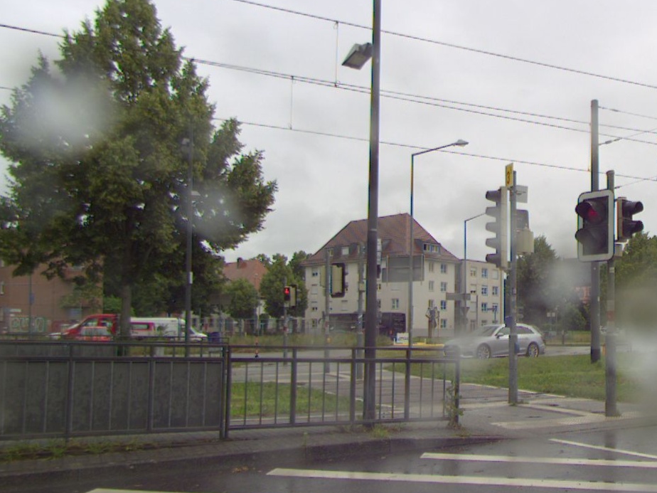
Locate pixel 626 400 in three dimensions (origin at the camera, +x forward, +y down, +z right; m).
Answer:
(10.64, 2.39, 4.84)

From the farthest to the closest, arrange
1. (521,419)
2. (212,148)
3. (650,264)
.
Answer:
1. (650,264)
2. (212,148)
3. (521,419)

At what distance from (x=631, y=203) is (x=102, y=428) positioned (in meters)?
7.19

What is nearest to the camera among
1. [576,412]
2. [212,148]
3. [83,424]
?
[83,424]

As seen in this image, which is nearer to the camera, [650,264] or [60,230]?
[60,230]

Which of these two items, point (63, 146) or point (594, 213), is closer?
point (594, 213)

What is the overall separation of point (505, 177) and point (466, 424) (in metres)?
5.34

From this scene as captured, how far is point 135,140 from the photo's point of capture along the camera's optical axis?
94.1 ft

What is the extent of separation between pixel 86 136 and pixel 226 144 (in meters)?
5.59

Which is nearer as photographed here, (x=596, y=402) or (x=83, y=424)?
(x=83, y=424)

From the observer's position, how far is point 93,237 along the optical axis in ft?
96.2

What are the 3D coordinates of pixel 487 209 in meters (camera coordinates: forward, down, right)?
(12.17, -0.64, 2.80)

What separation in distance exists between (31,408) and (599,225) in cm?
723

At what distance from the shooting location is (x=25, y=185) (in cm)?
3077

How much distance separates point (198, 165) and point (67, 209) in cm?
485

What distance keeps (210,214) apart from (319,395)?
72.0 feet

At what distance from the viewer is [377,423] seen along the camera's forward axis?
789 cm

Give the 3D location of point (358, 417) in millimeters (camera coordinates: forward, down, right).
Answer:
(8050, 1885, 356)

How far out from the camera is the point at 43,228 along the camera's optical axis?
30098 millimetres

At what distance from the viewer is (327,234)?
61.9 ft

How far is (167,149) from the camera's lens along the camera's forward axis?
2940cm

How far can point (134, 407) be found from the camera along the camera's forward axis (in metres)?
7.31

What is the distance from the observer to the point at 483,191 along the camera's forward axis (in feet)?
40.6
